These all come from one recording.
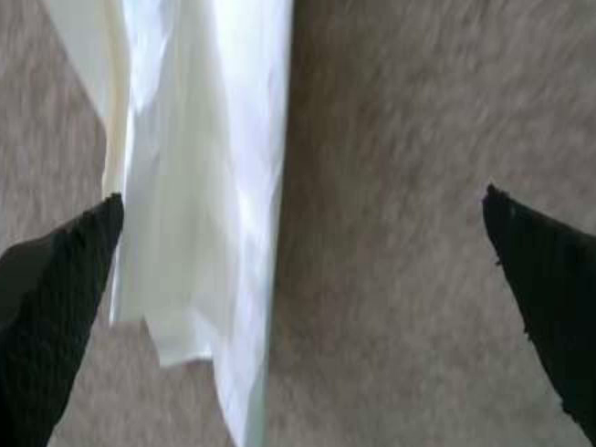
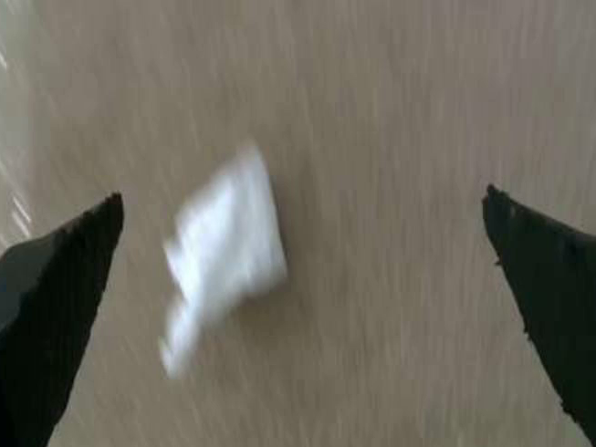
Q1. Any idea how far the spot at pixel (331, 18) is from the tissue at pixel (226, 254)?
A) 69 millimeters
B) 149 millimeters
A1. B)

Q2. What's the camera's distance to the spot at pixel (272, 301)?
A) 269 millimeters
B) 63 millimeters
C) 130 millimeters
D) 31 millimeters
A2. A)

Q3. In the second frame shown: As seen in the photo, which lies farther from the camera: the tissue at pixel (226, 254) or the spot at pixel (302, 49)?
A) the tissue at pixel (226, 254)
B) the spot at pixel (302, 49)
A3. B)

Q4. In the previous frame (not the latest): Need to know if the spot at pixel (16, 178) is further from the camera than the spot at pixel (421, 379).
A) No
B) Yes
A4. B)

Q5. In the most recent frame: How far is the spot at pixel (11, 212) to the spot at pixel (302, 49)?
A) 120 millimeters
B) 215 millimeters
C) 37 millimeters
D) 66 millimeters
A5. B)

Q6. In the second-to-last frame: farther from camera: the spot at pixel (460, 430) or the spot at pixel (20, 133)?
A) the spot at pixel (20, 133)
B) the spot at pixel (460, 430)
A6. A)

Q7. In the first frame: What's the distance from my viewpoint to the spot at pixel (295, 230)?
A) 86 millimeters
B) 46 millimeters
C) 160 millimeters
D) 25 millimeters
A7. C)

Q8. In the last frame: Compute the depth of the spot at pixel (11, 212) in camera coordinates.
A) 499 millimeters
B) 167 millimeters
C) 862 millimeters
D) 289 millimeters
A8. D)

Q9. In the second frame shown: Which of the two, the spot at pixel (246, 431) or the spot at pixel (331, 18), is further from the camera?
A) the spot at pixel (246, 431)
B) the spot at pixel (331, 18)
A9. B)

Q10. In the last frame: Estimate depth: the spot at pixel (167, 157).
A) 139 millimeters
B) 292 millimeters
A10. B)

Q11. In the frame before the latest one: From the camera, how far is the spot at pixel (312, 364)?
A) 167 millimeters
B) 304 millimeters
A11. A)

